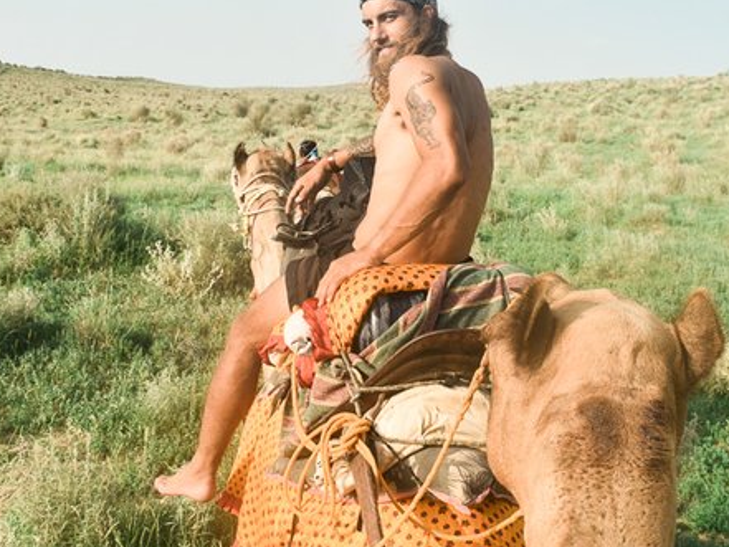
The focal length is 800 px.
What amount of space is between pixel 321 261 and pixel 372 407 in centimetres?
95

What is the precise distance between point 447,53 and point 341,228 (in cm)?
88

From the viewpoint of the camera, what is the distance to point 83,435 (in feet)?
16.6

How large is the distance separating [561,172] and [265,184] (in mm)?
14585

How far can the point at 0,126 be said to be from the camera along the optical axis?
3278cm

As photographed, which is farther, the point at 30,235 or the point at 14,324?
the point at 30,235

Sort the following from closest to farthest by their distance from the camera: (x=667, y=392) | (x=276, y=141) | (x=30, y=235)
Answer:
(x=667, y=392) → (x=30, y=235) → (x=276, y=141)

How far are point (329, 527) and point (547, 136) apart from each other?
81.4 ft

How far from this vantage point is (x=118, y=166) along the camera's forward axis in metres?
16.6

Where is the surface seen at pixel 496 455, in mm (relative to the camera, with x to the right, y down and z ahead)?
(251, 342, 1520)

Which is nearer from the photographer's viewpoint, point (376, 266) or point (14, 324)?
point (376, 266)

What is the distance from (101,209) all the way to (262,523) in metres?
7.65

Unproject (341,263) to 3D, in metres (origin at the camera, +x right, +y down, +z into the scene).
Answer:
(-0.07, -0.03, 2.52)

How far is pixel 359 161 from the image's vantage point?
3723 mm

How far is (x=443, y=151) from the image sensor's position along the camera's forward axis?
8.50 feet

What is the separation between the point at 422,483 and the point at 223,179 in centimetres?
1363

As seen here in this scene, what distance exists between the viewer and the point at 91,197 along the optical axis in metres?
10.3

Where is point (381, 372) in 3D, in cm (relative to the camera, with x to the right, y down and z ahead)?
(4, 25, 208)

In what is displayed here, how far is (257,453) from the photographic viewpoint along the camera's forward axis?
2.72 meters

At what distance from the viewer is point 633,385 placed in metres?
1.32

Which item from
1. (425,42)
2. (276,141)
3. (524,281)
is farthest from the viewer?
(276,141)

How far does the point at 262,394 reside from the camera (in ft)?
9.47

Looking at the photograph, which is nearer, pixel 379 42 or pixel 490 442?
pixel 490 442
